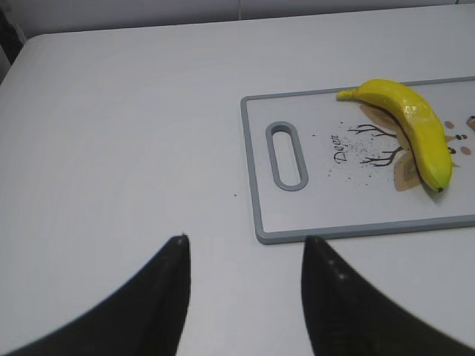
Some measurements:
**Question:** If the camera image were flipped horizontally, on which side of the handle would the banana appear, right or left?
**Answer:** left

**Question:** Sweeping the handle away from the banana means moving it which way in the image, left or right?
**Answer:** left

